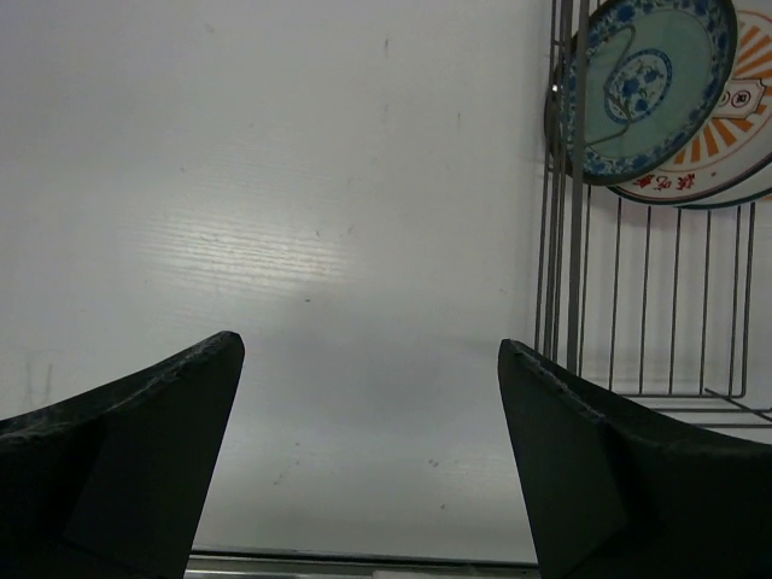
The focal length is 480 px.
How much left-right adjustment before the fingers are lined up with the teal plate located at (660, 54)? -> Right: 196 mm.
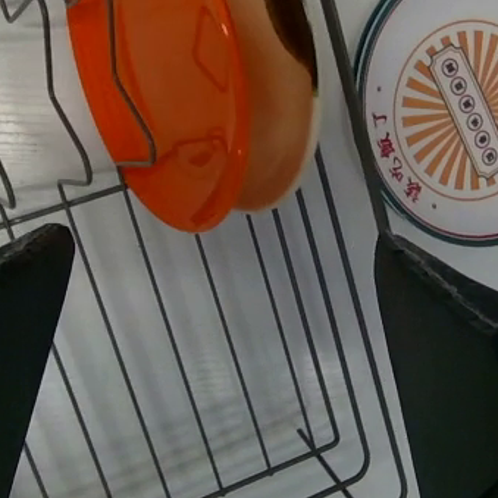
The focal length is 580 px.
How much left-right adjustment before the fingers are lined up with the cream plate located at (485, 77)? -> Right: 156 mm.
